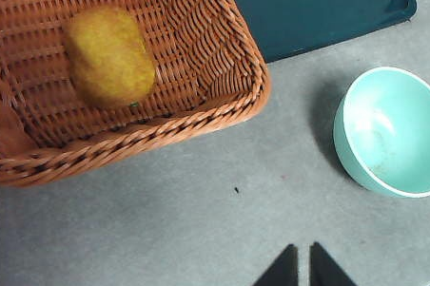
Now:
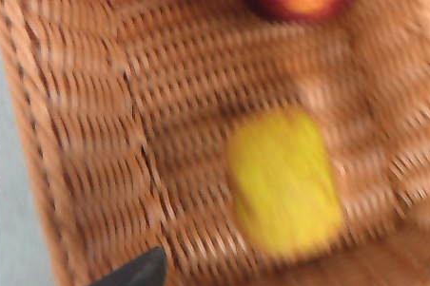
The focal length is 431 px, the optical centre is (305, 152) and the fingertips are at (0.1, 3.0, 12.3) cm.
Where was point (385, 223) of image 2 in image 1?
[192, 103]
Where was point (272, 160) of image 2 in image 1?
[100, 29]
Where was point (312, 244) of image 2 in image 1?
[137, 94]
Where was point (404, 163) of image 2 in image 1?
[199, 60]
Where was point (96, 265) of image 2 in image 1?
out of view
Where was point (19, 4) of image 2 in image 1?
out of view
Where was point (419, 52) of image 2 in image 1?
out of view
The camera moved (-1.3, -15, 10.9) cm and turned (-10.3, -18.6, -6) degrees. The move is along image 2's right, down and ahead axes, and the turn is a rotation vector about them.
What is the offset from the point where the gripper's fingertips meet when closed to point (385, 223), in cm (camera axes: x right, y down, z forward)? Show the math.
In image 1: (192, 103)
Lens distortion: small
Without the rotation = (192, 103) rotated by (10.3, 18.6, 6) degrees = (343, 20)
Parallax in y = 20 - 223 = -203 px
Pixels from centre = 20 - 152 = -132 px
Depth = (focal length · move down - pixels from centre · move ahead) / parallax = (431 · (-15) - (-132) · 10.9) / (-203) = (-6465 - (-1438.8)) / (-203) = -5026.2 / (-203) = 24.8 cm
Right of the camera = (x - centre x) · depth / focal length = (385 - 305) · 24.8 / 431 = 4.6 cm
Down from the camera = (y - centre y) · depth / focal length = (223 - 152) · 24.8 / 431 = 4.1 cm
Offset = (right, down, depth) - fingertips = (4.6, 4.1, 24.8) - (0.1, 3.0, 12.3) = (4.5, 1.1, 12.5) cm
Between the fingers? no
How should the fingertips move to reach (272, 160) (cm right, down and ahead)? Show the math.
In image 1: (100, 29)
Lens distortion: small
Without the rotation = (100, 29) rotated by (10.3, 18.6, 6) degrees = (262, -59)
Parallax in y = -59 - 160 = -219 px
Pixels from centre = -59 - 152 = -211 px
Depth = (focal length · move down - pixels from centre · move ahead) / parallax = (431 · (-15) - (-211) · 10.9) / (-219) = (-6465 - (-2299.9)) / (-219) = -4165.1 / (-219) = 19.0 cm
Right of the camera = (x - centre x) · depth / focal length = (272 - 305) · 19.0 / 431 = -1.5 cm
Down from the camera = (y - centre y) · depth / focal length = (160 - 152) · 19.0 / 431 = 0.4 cm
Offset = (right, down, depth) - fingertips = (-1.5, 0.4, 19.0) - (0.1, 3.0, 12.3) = (-1.6, -2.6, 6.7) cm
Between the fingers? no
